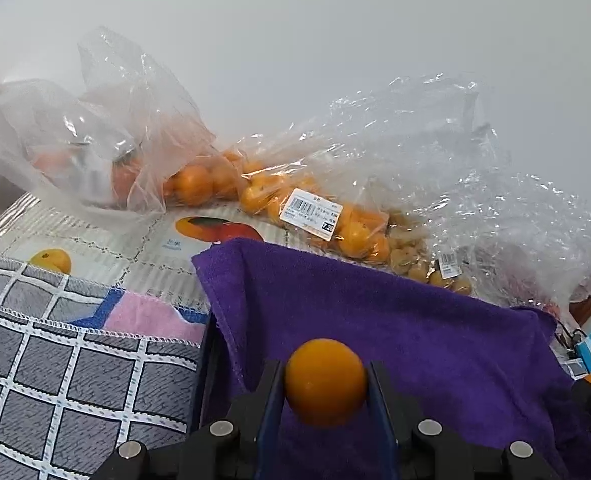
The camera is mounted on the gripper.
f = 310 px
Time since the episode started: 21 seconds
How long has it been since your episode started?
21 seconds
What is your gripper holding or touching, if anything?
The gripper is holding a round orange fruit between its two fingers.
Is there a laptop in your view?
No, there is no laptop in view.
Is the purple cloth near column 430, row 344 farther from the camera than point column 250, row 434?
Yes.
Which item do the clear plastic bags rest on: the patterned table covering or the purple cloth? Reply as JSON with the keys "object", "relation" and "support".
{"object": "clear plastic bags", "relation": "on", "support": "patterned table covering"}
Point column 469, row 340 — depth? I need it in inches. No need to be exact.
10
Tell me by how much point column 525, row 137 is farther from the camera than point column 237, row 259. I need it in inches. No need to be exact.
6
